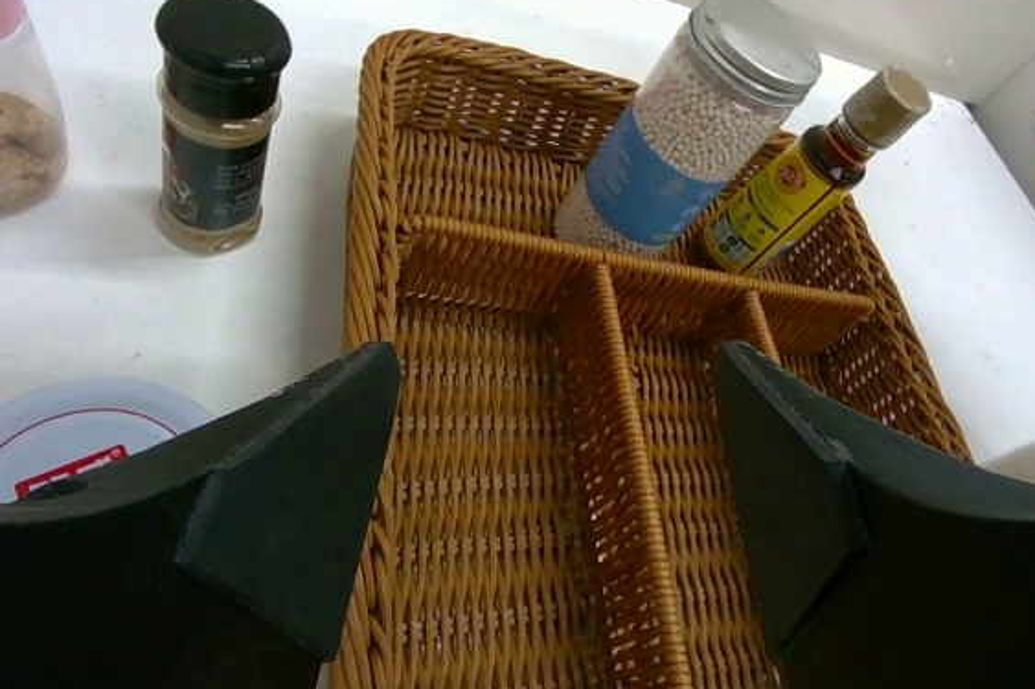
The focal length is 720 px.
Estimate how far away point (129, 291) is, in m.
0.278
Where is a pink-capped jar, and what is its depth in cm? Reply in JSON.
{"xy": [34, 157], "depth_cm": 26.6}
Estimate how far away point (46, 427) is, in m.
0.240
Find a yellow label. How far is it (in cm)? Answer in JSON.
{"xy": [785, 195], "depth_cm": 35.7}
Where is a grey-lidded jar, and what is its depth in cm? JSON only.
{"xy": [741, 65], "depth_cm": 27.1}
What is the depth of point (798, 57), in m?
0.288
